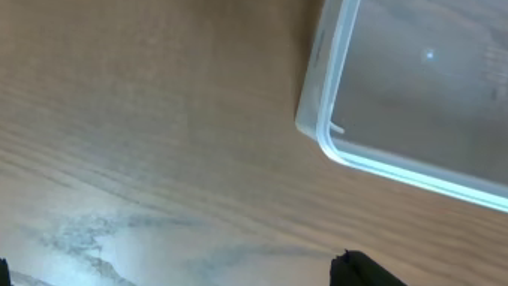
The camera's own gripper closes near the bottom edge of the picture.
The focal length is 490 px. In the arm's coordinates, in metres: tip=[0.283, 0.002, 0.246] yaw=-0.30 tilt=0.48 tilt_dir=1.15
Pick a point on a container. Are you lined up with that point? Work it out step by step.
Container: at (484, 93)
Where the gripper would land: (165, 158)
Offset right in the image: about 0.239 m
Offset up in the image: about 0.051 m
Image right, in the arm's axes = (cos(yaw), sin(yaw)) = (cos(-0.30), sin(-0.30)) = (0.955, -0.296)
Image up, in the arm's axes = (-sin(yaw), cos(yaw)) = (0.296, 0.955)
Move = offset right * image right + offset up * image up = 0.239 * (0.955, -0.296) + 0.051 * (0.296, 0.955) = (0.243, -0.022) m
Target = tip + move = (0.283, 0.002) + (0.243, -0.022) = (0.526, -0.020) m
Distance to move = sqrt(0.243^2 + (-0.022)^2) = 0.244 m
Lined up (within 0.02 m)? 0.244 >= 0.02, so no
